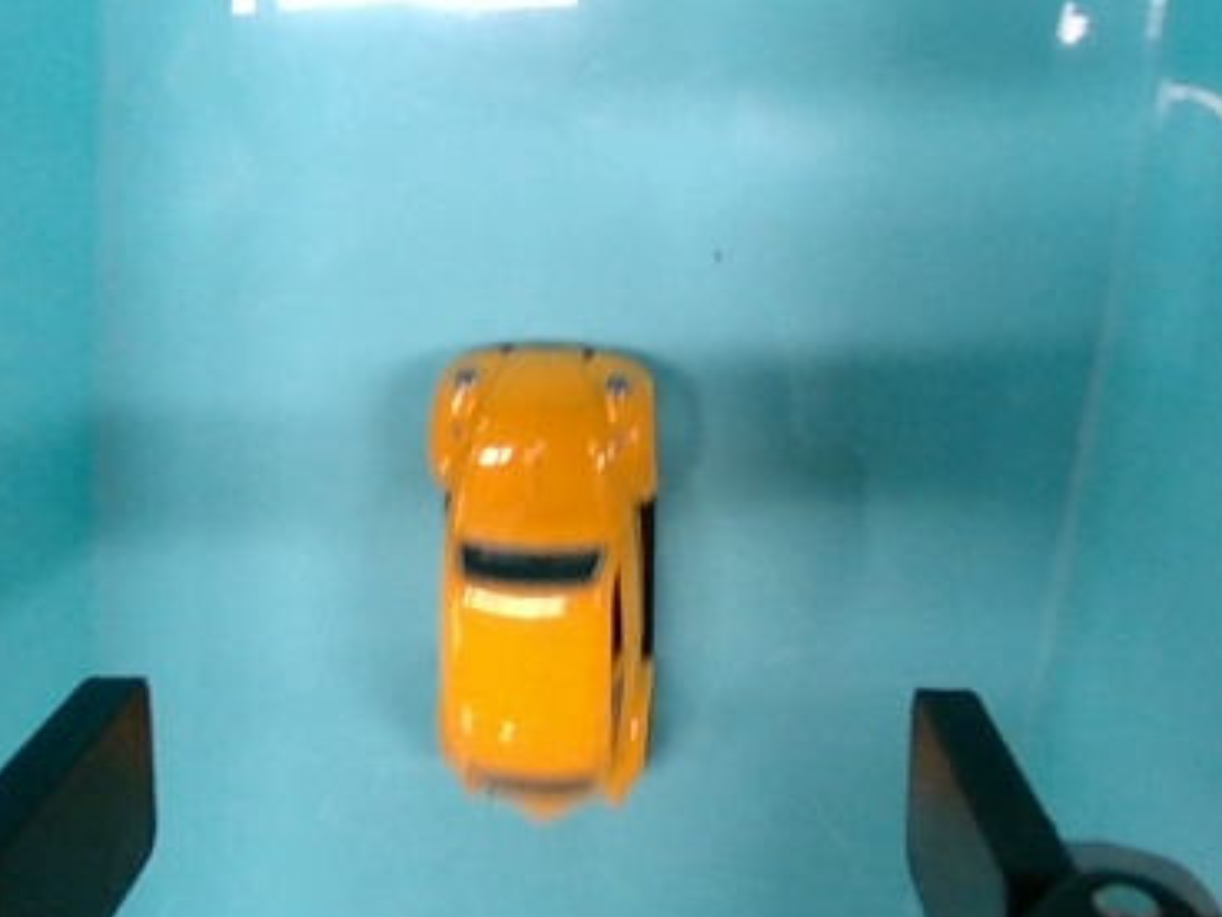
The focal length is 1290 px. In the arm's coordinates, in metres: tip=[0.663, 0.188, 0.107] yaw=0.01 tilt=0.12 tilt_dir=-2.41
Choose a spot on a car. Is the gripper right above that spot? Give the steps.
Car: pixel (542, 430)
Where the gripper would land: (606, 511)
Error right in the image: about -0.013 m
Error up in the image: about 0.015 m
Image right, in the arm's axes = (cos(yaw), sin(yaw)) = (cos(0.01), sin(0.01)) = (1.000, 0.010)
Image up, in the arm's axes = (-sin(yaw), cos(yaw)) = (-0.010, 1.000)
Move = error right * image right + error up * image up = -0.013 * (1.000, 0.010) + 0.015 * (-0.010, 1.000) = (-0.013, 0.015) m
Goal = tip + move = (0.663, 0.188) + (-0.013, 0.015) = (0.650, 0.203) m
Distance to move = sqrt((-0.013)^2 + 0.015^2) = 0.01985 m
Lined up (within 0.02 m)? 0.01985 < 0.02, so yes
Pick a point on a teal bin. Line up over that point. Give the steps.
Teal bin: pixel (224, 31)
Where the gripper would land: (606, 511)
Error right in the image: about -0.080 m
Error up in the image: about 0.095 m
Image right, in the arm's axes = (cos(yaw), sin(yaw)) = (cos(0.01), sin(0.01)) = (1.000, 0.010)
Image up, in the arm's axes = (-sin(yaw), cos(yaw)) = (-0.010, 1.000)
Move = error right * image right + error up * image up = -0.080 * (1.000, 0.010) + 0.095 * (-0.010, 1.000) = (-0.081, 0.094) m
Goal = tip + move = (0.663, 0.188) + (-0.081, 0.094) = (0.582, 0.282) m
Distance to move = sqrt((-0.081)^2 + 0.094^2) = 0.124 m
Lined up already (within 0.02 m)? 0.124 >= 0.02, so no
